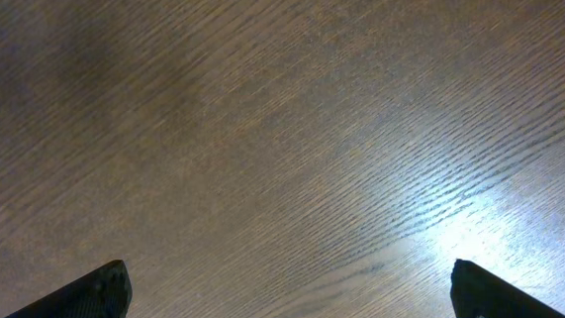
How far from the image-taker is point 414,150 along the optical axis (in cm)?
21.2

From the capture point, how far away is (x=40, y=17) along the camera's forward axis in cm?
18.5

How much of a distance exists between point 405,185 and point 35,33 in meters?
0.246

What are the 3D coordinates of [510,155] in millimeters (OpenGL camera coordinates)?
(155, 3, -216)

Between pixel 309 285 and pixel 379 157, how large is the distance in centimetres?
10.3

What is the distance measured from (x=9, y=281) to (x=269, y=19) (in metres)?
0.242

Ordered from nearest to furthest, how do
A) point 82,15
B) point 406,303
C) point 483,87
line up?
point 82,15 → point 483,87 → point 406,303

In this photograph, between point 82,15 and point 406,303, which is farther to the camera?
point 406,303

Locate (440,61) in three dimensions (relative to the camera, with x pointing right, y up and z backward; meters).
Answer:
(0.101, 0.061, -0.202)

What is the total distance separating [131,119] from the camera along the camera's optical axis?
7.80 inches

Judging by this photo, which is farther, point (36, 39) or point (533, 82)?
point (533, 82)

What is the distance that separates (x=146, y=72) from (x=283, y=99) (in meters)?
0.084

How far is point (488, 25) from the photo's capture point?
20.0cm

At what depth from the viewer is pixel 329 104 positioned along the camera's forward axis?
8.01 inches

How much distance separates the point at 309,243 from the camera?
220 mm

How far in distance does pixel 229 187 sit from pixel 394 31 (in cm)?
14.3

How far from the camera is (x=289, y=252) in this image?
0.221 meters

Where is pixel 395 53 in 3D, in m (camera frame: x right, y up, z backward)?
(0.071, 0.065, -0.200)

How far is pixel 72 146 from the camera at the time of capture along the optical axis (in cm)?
19.9

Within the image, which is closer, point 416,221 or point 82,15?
point 82,15

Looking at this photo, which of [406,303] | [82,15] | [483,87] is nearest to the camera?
[82,15]

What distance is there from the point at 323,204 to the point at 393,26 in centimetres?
12.1

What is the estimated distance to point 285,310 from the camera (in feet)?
0.751
